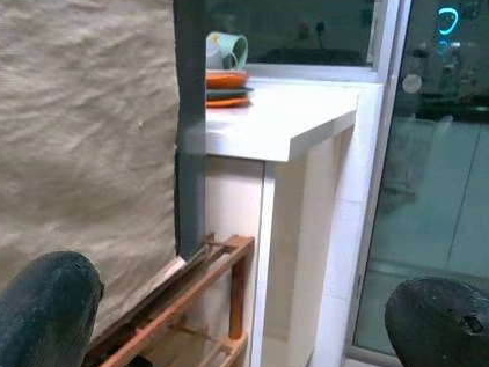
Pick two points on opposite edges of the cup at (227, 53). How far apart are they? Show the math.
Actual span: about 6.8 cm
Opposite edges: (227, 34), (227, 68)
Span in the image = 68 - 34 = 34 px
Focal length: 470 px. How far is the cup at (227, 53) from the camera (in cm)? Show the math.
Depth = focal length * actual span / span in the image = 470 * 6.8 / 34 = 94.0 cm
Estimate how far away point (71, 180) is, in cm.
34.8
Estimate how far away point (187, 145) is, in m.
0.509
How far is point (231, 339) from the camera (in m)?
0.783
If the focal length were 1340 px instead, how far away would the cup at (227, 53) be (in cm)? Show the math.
Depth = focal length * actual span / span in the image = 1340 * 6.8 / 34 = 268.0 cm
